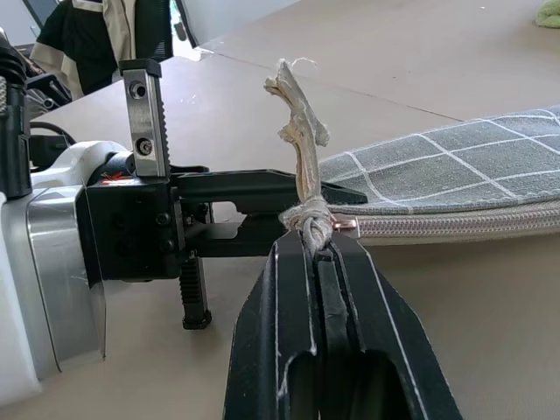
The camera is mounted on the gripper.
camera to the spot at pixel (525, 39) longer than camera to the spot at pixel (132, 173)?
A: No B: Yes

B

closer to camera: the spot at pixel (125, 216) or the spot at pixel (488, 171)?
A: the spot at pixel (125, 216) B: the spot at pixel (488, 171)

A

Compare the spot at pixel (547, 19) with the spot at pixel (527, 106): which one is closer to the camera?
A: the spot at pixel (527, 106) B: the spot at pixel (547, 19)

A

